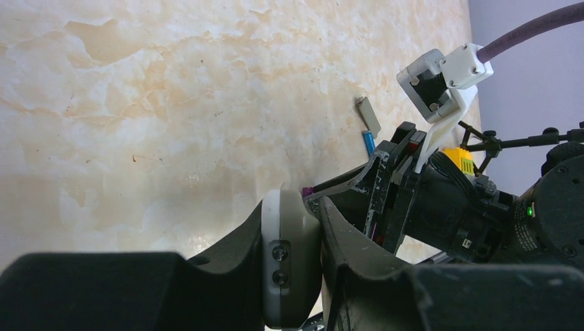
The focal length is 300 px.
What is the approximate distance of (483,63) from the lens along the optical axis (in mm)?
170

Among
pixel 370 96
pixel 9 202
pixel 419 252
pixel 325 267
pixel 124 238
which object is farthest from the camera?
pixel 419 252

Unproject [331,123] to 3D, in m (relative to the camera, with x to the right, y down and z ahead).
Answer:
(0.041, -0.049, 0.348)

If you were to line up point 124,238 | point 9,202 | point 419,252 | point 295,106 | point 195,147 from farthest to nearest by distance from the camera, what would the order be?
point 419,252 > point 295,106 > point 195,147 > point 124,238 > point 9,202

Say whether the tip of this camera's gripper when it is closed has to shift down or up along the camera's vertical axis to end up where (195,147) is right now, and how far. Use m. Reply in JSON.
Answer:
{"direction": "up", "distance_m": 0.034}

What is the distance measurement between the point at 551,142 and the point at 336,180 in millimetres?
446

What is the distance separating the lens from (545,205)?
0.17m

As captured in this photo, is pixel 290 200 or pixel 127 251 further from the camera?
pixel 127 251

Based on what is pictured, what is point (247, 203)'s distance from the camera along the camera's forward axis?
26.4cm

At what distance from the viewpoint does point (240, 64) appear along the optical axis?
0.887 ft

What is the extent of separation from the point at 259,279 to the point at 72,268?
6.4 cm

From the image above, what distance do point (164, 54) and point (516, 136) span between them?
787mm

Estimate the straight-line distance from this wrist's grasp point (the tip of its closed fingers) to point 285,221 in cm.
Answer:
4.9

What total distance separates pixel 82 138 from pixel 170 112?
0.198 feet

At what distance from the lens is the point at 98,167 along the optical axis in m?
0.19

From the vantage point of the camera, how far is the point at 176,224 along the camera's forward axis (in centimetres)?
22.1

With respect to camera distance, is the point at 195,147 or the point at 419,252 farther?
the point at 419,252

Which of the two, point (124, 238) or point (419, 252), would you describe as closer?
point (124, 238)

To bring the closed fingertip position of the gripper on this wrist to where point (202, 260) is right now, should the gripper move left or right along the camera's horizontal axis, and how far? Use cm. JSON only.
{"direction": "left", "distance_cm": 2.4}

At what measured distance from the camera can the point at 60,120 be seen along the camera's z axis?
180 millimetres

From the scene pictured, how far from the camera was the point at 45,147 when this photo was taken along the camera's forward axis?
6.86 inches

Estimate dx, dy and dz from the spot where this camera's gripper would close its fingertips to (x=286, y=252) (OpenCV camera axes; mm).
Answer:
(-4, 10, -50)

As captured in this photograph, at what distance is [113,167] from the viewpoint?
0.20 m

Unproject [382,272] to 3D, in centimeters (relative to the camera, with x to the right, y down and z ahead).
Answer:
(2.0, 2.4, 6.8)

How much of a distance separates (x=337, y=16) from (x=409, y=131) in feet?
0.71

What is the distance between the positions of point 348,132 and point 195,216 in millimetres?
211

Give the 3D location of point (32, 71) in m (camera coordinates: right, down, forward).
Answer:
(-0.155, -0.055, 0.173)
